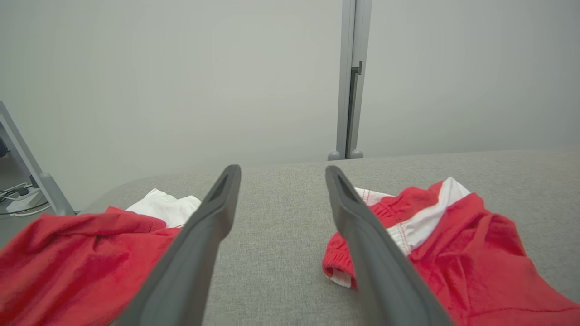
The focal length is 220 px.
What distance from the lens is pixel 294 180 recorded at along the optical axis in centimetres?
35.2

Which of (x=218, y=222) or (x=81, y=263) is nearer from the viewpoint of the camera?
(x=218, y=222)

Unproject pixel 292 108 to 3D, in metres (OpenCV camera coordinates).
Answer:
(0.011, -0.139, 0.628)

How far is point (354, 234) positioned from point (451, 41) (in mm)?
698

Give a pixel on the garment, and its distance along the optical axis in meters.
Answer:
[462, 245], 0.170 meters

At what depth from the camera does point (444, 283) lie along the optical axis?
0.155 meters

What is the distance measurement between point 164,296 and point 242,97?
599mm

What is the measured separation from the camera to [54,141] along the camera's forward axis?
2.124ft

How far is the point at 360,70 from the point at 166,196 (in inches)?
21.24

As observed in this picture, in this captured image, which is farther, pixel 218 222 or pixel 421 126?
pixel 421 126

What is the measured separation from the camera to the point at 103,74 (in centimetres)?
56.6

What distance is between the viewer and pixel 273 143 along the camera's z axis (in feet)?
2.225

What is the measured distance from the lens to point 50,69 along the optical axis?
1.811ft

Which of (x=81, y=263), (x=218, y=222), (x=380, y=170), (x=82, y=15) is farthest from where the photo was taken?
(x=82, y=15)

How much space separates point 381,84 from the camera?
1.977 ft

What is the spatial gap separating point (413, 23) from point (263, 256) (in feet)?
2.049

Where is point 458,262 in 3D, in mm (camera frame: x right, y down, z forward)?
(126, 78, 159)

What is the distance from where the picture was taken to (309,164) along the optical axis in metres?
0.402
